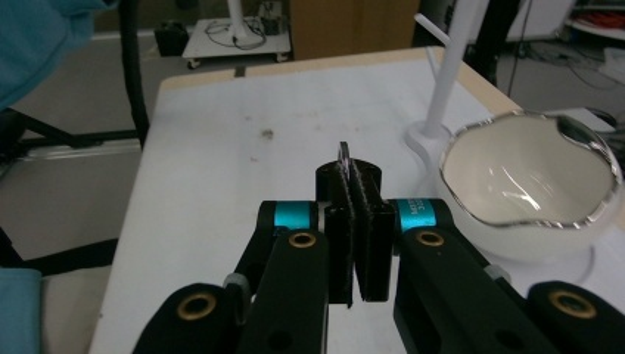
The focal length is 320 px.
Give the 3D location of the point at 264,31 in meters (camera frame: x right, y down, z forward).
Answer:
(-0.341, -1.037, 2.290)

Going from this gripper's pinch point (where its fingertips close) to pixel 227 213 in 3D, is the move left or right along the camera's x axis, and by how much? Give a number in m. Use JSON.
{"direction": "left", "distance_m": 0.102}

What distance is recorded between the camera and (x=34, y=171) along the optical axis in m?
1.662

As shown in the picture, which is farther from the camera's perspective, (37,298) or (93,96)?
(93,96)

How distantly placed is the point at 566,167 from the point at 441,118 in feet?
0.524

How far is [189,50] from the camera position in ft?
7.230

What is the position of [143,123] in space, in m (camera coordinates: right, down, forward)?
(-0.249, -0.079, 0.473)

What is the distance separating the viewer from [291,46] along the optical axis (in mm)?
1985

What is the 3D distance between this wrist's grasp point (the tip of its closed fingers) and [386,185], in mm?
276

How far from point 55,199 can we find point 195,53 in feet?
4.014

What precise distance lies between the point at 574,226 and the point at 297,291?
24.3cm

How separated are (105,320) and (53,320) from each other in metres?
0.240

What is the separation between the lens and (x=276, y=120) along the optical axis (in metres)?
0.481

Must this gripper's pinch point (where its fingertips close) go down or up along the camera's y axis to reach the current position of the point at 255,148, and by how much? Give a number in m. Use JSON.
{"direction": "up", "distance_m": 0.045}

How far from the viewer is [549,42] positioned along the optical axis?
222.9cm

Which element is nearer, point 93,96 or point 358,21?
point 358,21

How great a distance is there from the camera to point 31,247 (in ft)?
4.316

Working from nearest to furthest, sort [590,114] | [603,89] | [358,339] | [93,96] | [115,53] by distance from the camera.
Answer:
[358,339], [590,114], [603,89], [93,96], [115,53]

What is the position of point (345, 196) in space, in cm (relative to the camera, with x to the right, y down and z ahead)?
(0.9, 0.6, 9.0)

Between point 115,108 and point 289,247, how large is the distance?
2359mm

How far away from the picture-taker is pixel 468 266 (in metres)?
0.061

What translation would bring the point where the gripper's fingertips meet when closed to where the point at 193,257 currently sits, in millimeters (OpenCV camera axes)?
(-125, 73, 202)

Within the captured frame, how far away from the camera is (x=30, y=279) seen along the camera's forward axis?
1.430 feet

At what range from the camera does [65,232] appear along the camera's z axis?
1.363 metres

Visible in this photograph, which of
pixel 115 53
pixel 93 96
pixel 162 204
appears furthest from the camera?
pixel 115 53

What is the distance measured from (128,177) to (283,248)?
1781 mm

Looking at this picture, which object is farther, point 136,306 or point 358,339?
point 136,306
